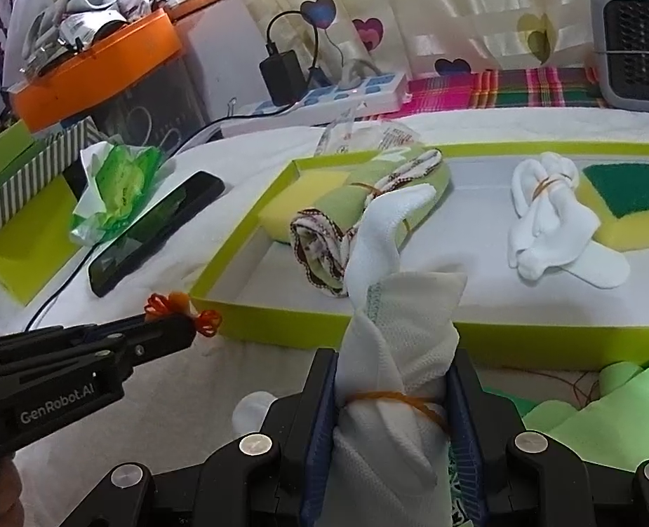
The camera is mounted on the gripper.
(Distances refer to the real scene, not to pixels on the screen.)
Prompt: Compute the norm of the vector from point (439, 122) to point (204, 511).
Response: 39.3 cm

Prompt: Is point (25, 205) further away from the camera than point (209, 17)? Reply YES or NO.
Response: NO

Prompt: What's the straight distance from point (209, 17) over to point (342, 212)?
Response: 55.4 cm

